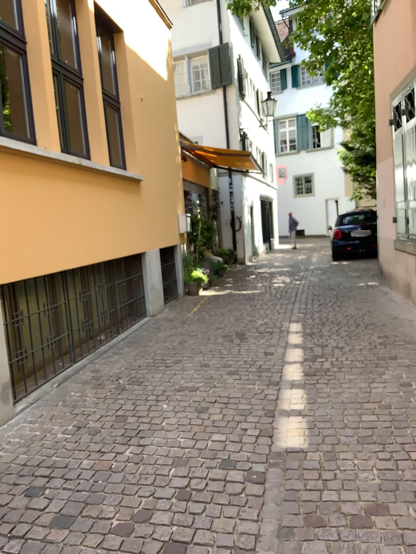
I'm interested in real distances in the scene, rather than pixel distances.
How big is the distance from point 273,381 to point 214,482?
1.59 meters

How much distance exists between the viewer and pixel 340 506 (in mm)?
2244

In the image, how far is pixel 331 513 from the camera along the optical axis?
7.24ft

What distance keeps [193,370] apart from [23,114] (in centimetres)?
278

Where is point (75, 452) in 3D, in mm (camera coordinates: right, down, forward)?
(-835, 1113, 2918)

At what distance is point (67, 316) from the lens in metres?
4.72

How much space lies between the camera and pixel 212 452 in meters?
2.83

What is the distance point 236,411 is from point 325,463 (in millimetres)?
913

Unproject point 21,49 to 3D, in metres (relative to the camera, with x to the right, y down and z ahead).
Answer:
(-1.69, -2.04, 4.19)

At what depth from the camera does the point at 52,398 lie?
12.6ft

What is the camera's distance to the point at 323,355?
180 inches

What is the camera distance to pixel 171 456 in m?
2.80

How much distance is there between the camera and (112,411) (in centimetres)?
352

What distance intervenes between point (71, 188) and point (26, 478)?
286cm

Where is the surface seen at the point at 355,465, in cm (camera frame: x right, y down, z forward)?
(81, 105, 257)

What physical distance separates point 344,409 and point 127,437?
152cm

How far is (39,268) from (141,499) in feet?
7.41

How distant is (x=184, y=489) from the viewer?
2.47 meters
